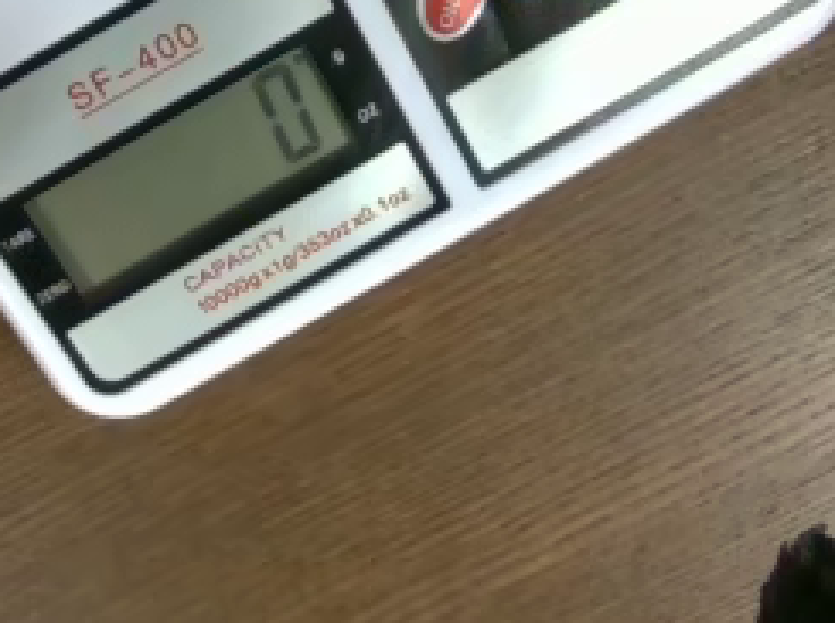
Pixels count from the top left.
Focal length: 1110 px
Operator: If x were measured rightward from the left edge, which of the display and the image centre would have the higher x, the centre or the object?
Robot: the centre
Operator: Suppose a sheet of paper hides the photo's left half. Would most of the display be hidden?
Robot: yes
